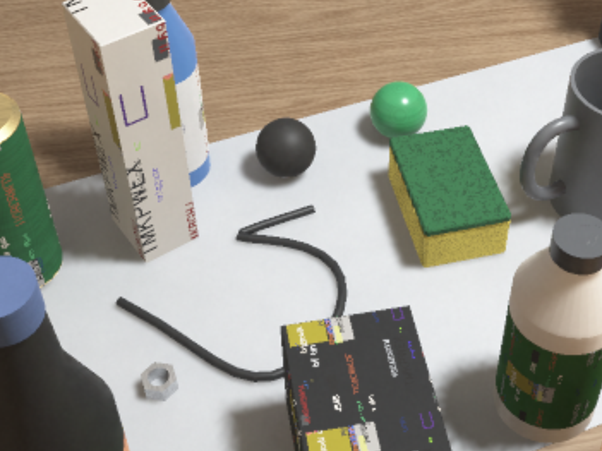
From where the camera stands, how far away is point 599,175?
0.671m

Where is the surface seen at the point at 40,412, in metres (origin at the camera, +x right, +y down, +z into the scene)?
(-0.103, 0.074, 0.432)

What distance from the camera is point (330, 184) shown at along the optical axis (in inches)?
29.53

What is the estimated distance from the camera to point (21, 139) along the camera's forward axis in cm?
61.6

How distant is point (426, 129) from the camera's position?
0.785 m

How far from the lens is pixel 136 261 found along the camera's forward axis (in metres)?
0.709

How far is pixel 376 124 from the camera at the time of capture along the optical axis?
0.762 meters

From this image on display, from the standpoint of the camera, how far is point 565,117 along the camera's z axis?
65.5 cm

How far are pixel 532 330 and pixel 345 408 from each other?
0.343ft

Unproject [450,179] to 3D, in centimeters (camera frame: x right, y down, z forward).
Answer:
(10.0, -3.1, 69.6)

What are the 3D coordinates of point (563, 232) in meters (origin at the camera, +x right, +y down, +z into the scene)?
(0.131, 0.004, 0.517)

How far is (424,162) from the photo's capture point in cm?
70.8

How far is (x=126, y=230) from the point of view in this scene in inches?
28.12
